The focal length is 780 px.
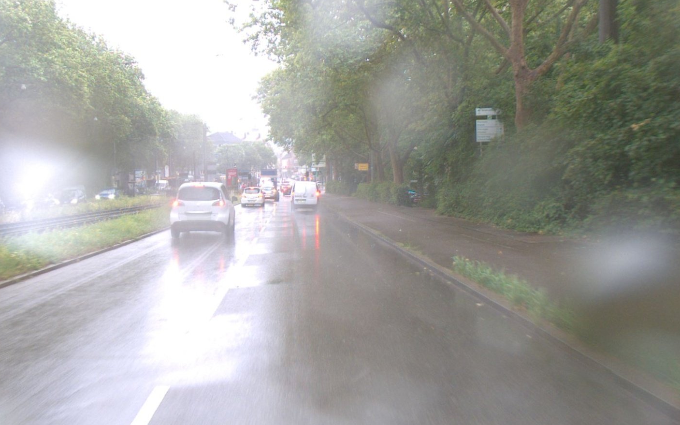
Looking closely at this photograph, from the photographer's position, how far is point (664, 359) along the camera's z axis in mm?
5904

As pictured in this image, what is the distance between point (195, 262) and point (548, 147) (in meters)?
10.6

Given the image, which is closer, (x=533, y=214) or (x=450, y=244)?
(x=450, y=244)

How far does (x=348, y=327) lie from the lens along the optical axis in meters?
8.52

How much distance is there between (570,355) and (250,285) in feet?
19.0

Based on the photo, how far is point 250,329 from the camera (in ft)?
27.6

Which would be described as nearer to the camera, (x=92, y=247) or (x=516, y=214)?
(x=92, y=247)

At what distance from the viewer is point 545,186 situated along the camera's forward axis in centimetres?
2230

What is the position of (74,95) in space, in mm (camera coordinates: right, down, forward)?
(-21133, -8876, 61593)

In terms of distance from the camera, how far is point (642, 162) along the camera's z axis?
1615 centimetres

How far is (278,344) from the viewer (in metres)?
7.63

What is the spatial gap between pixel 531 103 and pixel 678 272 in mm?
13543

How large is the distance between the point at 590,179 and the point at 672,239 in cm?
446

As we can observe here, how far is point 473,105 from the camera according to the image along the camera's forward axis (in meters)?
29.2

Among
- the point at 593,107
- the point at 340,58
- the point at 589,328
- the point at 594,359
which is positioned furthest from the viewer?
the point at 340,58

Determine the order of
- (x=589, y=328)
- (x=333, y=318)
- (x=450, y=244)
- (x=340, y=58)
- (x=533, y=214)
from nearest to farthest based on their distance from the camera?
(x=589, y=328), (x=333, y=318), (x=450, y=244), (x=533, y=214), (x=340, y=58)

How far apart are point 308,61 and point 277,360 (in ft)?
111

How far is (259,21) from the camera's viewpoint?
49.9 m

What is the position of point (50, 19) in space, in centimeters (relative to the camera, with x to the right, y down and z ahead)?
(-2365, -1503, 6297)

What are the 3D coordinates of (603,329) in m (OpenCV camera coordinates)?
(2.39, 1.01, 7.14)

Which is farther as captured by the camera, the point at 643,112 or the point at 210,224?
the point at 210,224

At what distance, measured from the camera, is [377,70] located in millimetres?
45761

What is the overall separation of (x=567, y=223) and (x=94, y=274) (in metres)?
12.6
